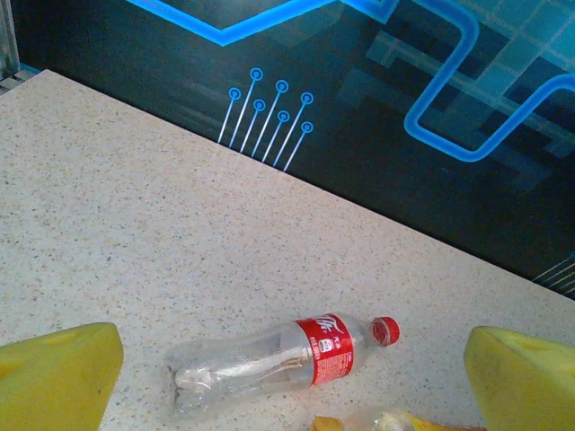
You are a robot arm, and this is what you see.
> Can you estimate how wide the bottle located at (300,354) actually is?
5.9 cm
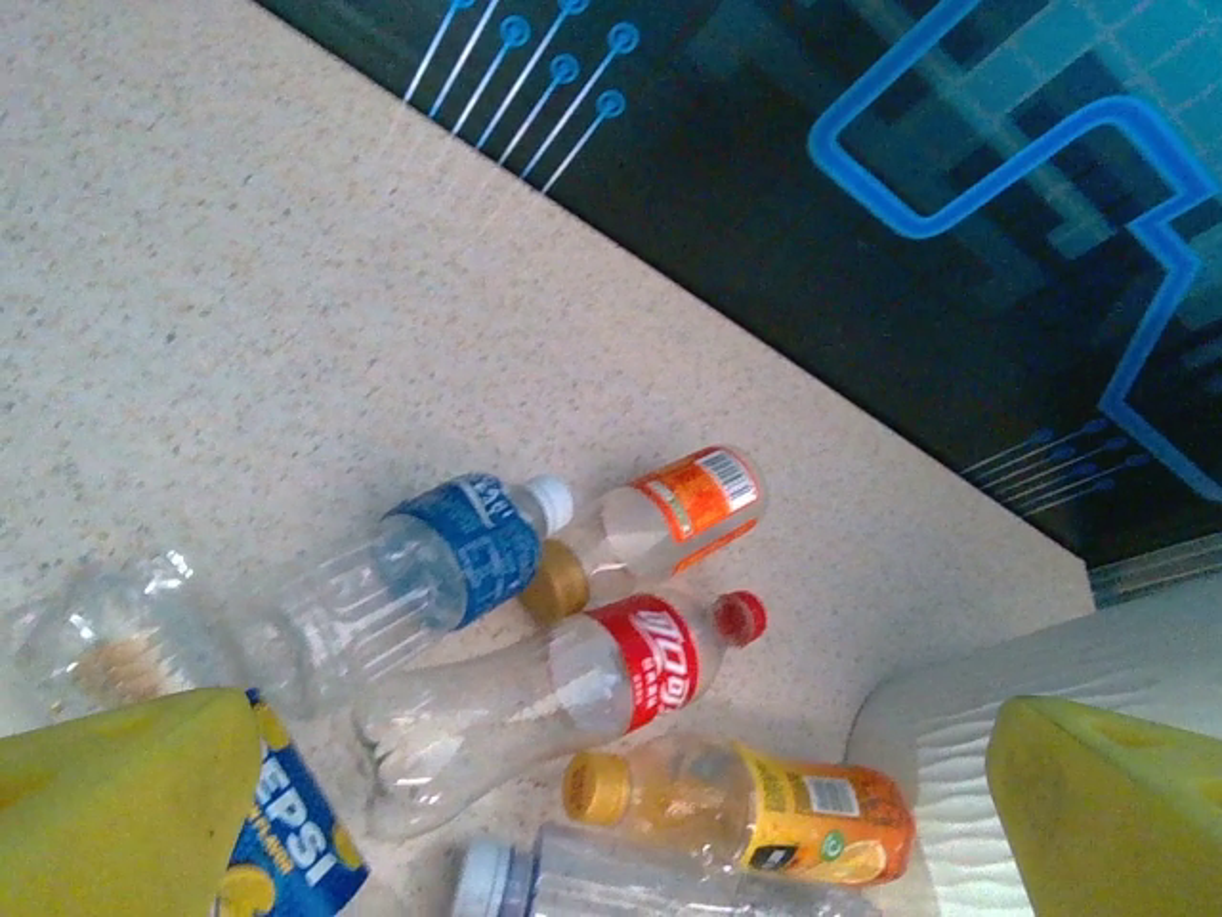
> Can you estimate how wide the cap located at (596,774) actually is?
3.1 cm
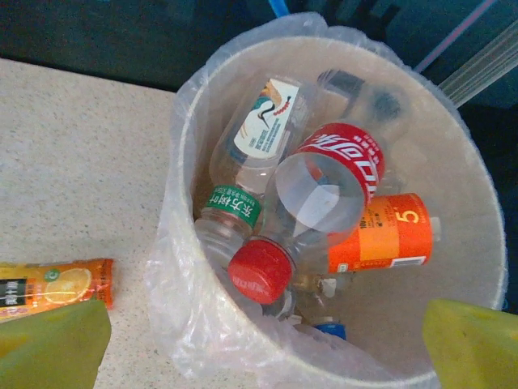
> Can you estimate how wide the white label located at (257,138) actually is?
2.9 cm
